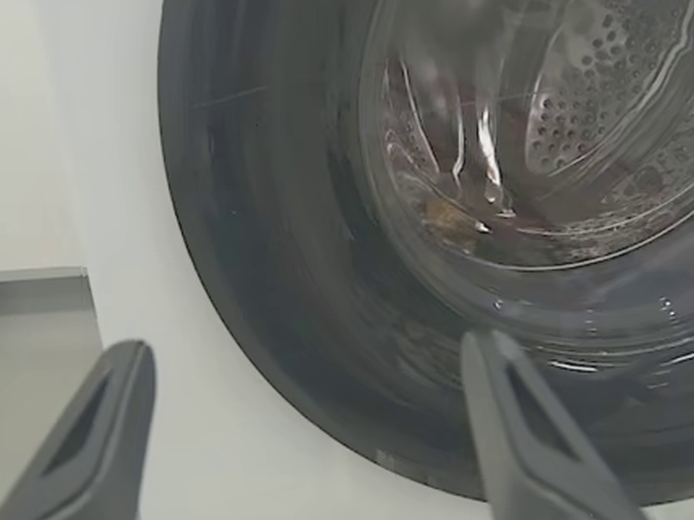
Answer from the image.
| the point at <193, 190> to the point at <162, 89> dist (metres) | 0.050 |
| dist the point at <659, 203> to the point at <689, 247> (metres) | 0.037 |
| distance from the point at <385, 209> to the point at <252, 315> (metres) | 0.096 |
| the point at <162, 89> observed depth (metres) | 0.360 |
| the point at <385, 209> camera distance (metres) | 0.450 |
